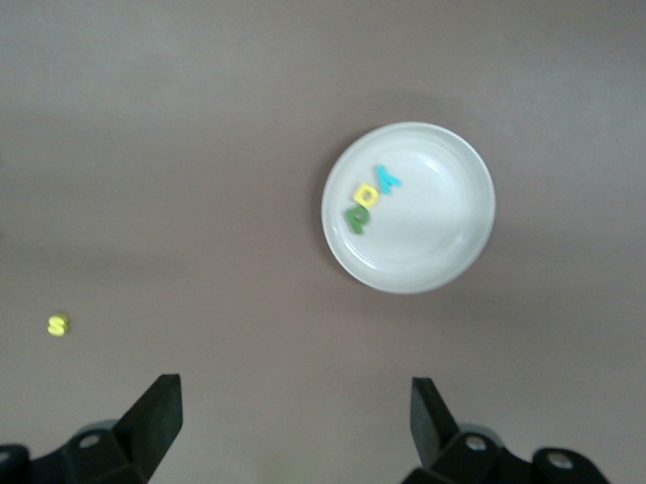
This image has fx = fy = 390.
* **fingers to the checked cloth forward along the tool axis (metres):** No checked cloth visible.
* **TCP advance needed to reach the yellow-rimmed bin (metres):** Not in frame.
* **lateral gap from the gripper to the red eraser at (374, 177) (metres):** Red eraser not visible.
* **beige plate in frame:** Yes.
